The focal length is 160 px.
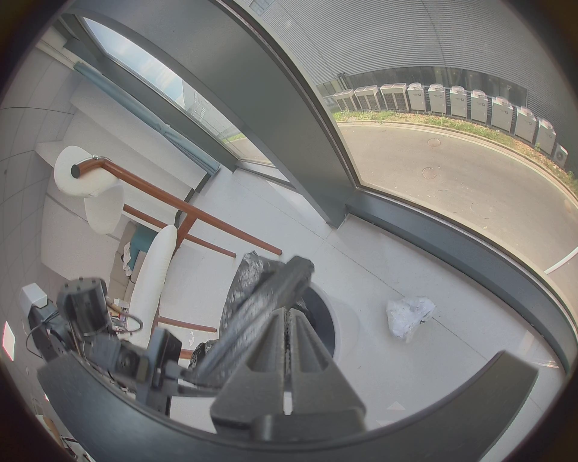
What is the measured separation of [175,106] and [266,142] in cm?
158.2

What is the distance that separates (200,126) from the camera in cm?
120.4

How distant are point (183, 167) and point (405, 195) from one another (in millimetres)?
2652

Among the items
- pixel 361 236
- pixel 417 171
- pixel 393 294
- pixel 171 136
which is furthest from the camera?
pixel 171 136

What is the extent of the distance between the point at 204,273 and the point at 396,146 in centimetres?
122.0

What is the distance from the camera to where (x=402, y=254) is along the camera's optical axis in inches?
14.84

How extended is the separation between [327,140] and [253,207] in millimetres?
695

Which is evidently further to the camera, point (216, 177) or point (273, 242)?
point (216, 177)

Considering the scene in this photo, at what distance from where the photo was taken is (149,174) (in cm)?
184.8

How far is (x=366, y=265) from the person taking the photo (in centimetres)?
43.1

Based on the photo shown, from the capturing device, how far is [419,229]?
12.89 inches

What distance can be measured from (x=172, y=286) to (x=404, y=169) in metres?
1.966

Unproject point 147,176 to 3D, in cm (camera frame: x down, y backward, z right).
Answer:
(-84.6, -184.1, -218.3)

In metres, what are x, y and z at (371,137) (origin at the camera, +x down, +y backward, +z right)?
(-0.217, -0.305, 0.197)

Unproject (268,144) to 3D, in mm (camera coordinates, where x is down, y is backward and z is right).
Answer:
(-172, -288, -39)

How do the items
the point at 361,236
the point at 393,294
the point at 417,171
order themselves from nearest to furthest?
1. the point at 417,171
2. the point at 393,294
3. the point at 361,236

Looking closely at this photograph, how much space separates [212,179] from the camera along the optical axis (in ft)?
7.073

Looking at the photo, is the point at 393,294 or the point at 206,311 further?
the point at 206,311

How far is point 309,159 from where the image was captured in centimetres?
35.4

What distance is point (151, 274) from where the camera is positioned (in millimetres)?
277

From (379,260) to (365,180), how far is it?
250mm

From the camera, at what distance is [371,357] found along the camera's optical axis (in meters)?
0.305

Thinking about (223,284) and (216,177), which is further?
(216,177)
